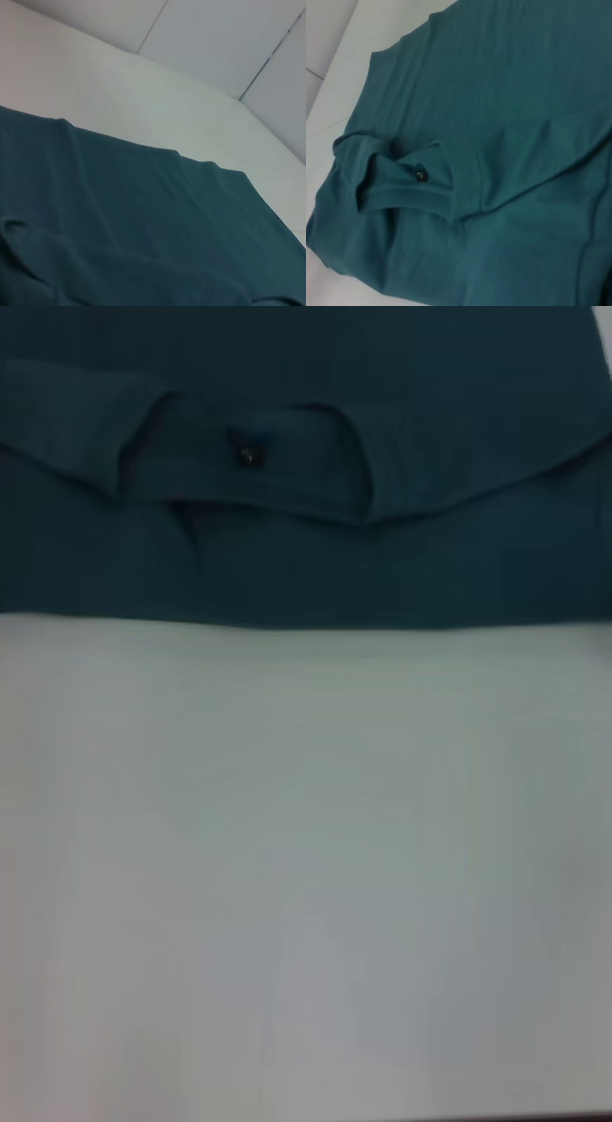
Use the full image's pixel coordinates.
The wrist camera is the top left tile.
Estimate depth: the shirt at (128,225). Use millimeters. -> About 434 mm from the camera.
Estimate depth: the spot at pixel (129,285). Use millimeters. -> About 361 mm from the camera.
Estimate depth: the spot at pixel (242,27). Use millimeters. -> About 1116 mm from the camera.
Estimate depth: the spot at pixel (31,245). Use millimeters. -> About 344 mm from the camera.
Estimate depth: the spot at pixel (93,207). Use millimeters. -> About 427 mm from the camera.
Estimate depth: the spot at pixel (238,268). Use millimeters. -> About 479 mm from the camera.
